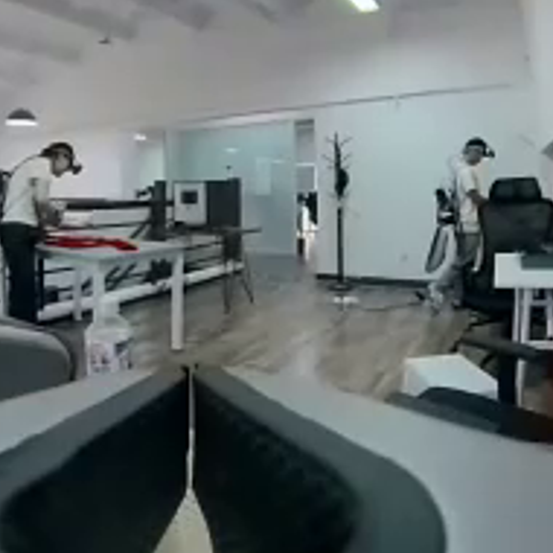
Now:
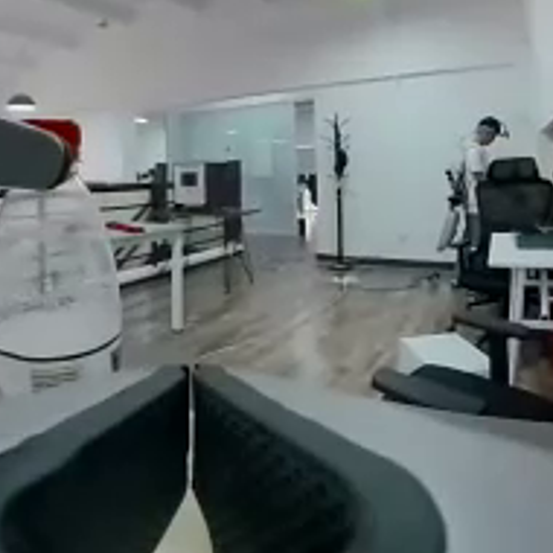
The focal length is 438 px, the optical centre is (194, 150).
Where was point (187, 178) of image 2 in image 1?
[187, 196]
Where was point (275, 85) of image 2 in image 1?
[274, 104]
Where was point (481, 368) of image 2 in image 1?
[488, 390]
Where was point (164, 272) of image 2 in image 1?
[164, 290]
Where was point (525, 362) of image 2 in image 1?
[529, 383]
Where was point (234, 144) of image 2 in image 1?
[234, 162]
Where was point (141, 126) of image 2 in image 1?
[140, 144]
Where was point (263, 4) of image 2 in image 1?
[264, 23]
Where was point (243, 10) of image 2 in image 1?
[244, 28]
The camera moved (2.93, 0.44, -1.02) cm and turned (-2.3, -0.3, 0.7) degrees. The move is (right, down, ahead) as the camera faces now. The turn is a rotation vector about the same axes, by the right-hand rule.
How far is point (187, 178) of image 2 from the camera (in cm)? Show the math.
Same point in image 1: (187, 196)
Lens distortion: small
Corrected for the turn = (187, 196) rotated by (2.3, 0.3, -0.7) degrees = (190, 178)
Shift in x = 190 - 187 = 3 px, too small to triangulate
Depth by eye ≈ 428.4 cm
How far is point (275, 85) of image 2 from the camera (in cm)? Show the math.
Same point in image 1: (274, 104)
Lens distortion: small
Corrected for the turn = (274, 104) rotated by (2.3, 0.3, -0.7) degrees = (276, 85)
Shift in x = 276 - 275 = 1 px, too small to triangulate
Depth by eye ≈ 540.9 cm
